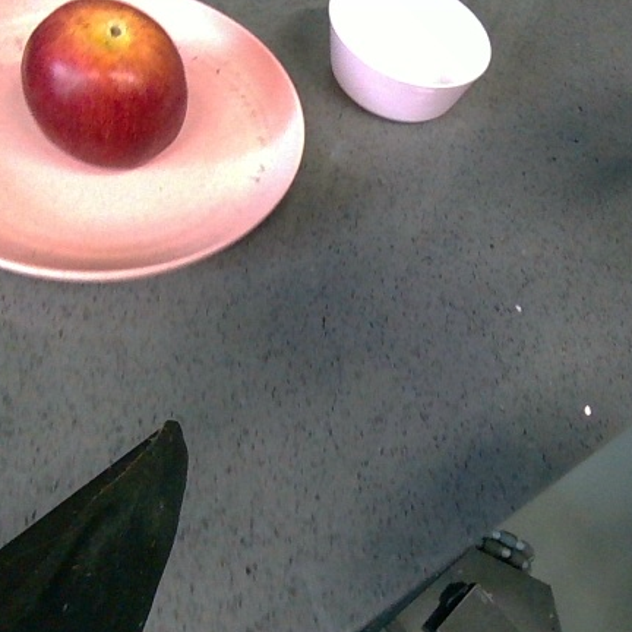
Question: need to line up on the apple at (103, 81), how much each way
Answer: You point straight at the apple at (103, 81) after moving 13.0 cm to the left and 3.3 cm up.

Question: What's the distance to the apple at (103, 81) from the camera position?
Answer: In this image, the depth of the apple at (103, 81) is roughly 27.2 cm.

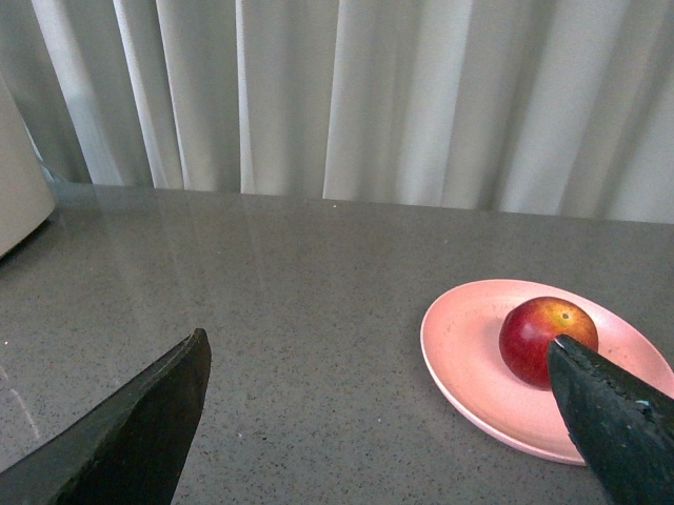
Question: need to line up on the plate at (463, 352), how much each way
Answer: You point straight at the plate at (463, 352) after moving 11.9 cm to the right and 22.2 cm down.

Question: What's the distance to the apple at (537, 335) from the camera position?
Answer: In this image, the depth of the apple at (537, 335) is roughly 35.5 cm.

